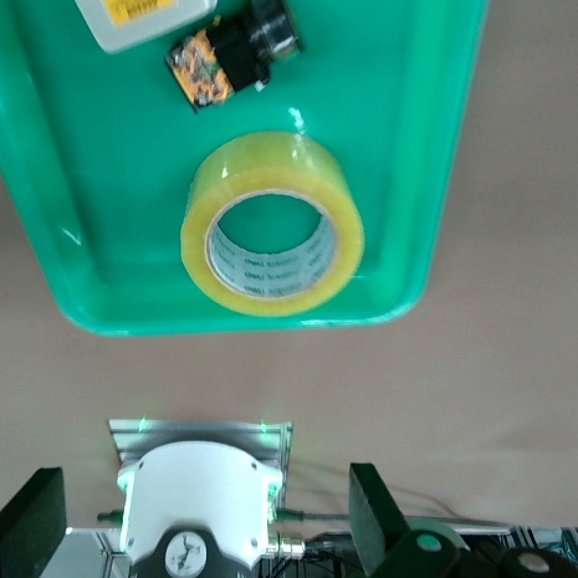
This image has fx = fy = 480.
1. How far is it from the green tray at (376,88) over to the tape at (281,163)?
2.9 inches
2. Width of the tape at (281,163) please.
4.1 inches
